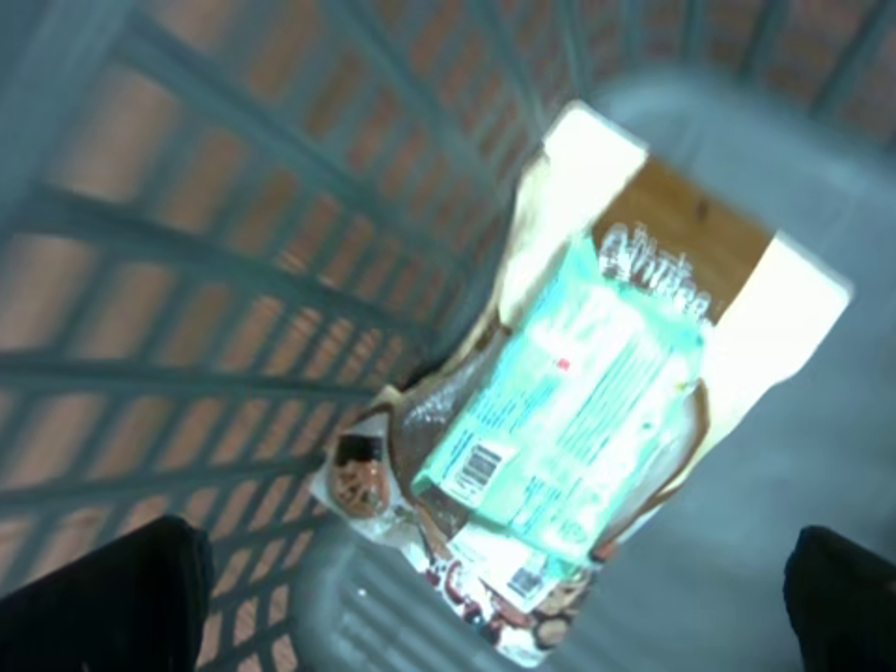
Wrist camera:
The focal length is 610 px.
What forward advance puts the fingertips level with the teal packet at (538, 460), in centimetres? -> About 13.0 cm, forward only.
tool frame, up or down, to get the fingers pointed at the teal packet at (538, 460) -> It's down in the gripper's frame.
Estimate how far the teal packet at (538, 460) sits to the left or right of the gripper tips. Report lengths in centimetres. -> It's 1.9 cm to the right.
